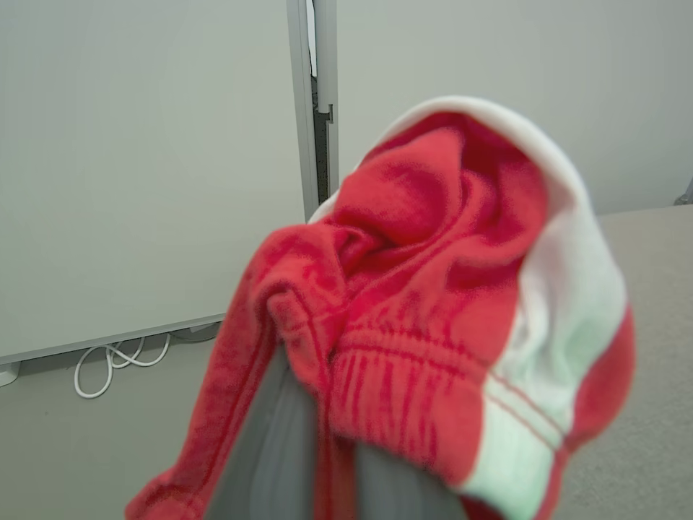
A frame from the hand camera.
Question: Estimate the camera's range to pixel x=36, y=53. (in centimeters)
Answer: Its depth is about 46.1 centimeters.

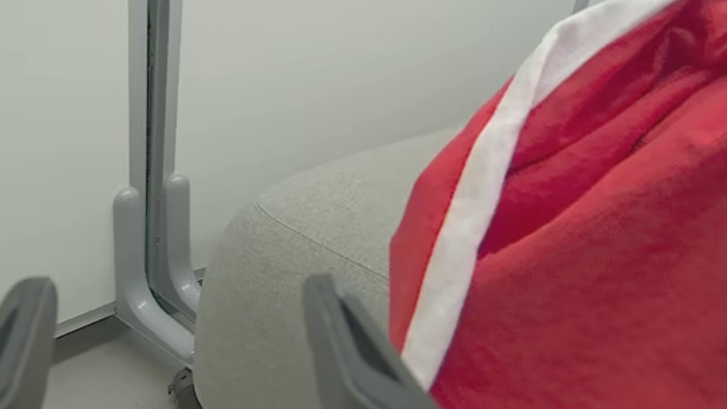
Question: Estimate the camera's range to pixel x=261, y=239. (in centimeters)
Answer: Its depth is about 54.8 centimeters.

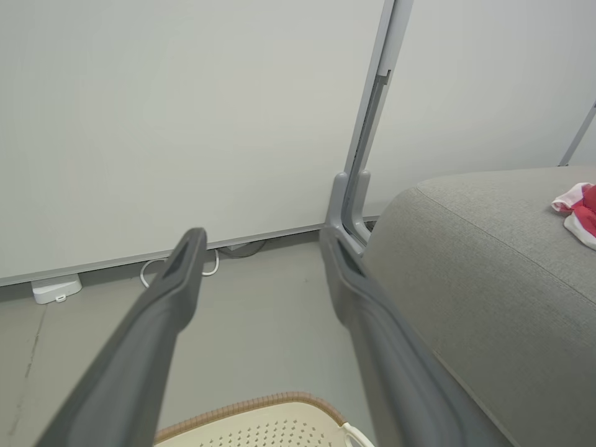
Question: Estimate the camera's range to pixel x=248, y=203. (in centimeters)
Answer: Its depth is about 73.8 centimeters.

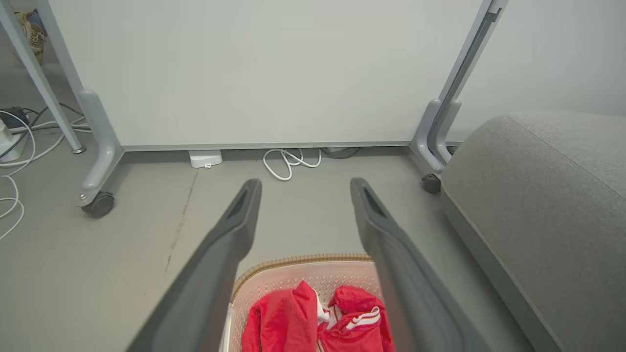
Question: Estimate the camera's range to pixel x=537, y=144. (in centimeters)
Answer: Its depth is about 41.3 centimeters.

